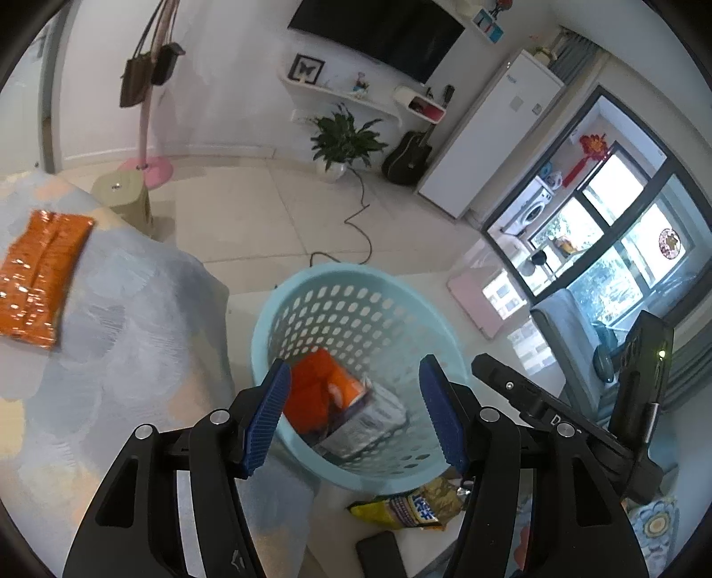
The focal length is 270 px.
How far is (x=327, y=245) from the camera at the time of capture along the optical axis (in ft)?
4.346

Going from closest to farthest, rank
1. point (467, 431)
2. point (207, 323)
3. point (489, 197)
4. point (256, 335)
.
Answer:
point (467, 431) < point (207, 323) < point (256, 335) < point (489, 197)

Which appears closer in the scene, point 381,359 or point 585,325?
point 381,359

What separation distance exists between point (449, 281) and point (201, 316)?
855mm

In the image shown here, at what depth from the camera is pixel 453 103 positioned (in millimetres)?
1725

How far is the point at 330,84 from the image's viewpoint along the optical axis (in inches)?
50.73

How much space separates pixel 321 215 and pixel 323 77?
87.5 centimetres

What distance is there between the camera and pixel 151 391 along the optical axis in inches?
4.10

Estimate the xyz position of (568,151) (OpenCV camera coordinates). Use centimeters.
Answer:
(268.3, -181.5, 231.3)

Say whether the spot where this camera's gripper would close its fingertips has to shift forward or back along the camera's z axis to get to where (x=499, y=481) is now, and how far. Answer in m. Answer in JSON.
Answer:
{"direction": "back", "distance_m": 0.083}

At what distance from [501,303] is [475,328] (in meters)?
0.294

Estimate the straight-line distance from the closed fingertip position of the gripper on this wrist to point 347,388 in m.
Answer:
0.275

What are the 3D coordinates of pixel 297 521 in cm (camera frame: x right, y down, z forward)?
(-3.7, 14.3, 12.6)

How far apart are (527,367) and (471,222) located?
1945 mm

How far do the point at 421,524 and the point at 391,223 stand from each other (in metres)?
1.655

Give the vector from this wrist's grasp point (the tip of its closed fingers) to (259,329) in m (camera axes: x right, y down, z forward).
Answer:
(-0.084, -0.005, 0.096)

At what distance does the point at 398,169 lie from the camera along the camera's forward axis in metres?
2.035

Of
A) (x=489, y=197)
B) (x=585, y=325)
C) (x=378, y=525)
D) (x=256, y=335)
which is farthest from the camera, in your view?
(x=489, y=197)

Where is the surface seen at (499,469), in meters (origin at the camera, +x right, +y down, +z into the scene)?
(0.036, 0.043, 0.051)

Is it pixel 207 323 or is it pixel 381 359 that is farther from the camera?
pixel 381 359

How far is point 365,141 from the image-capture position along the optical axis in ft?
4.631

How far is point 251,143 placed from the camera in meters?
1.426

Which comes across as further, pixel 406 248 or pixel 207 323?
pixel 406 248

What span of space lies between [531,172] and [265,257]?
7.802ft

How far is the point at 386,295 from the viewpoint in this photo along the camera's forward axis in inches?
14.14

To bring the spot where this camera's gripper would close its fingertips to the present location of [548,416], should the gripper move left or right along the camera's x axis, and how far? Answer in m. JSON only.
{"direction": "right", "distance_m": 0.103}

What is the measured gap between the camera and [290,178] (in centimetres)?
153.5
